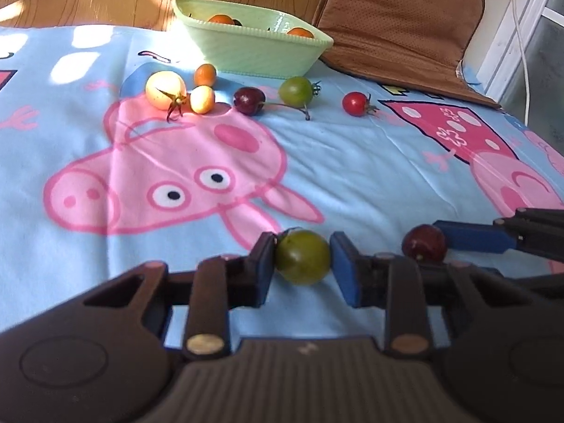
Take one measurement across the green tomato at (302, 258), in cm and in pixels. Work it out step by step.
Physical size ~ 2.5 cm
Edges: (302, 229), (302, 285)
Size in pixels = 285 - 229 = 56 px
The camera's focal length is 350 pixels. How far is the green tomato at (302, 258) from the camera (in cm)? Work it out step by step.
Distance from the camera = focal length * physical size / size in pixels = 350 * 2.5 / 56 = 15.6 cm
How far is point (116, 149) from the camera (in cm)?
19.8
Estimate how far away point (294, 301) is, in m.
0.155
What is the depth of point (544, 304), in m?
0.062
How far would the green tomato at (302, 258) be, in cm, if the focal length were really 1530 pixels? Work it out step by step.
Distance from the camera = focal length * physical size / size in pixels = 1530 * 2.5 / 56 = 68.3 cm
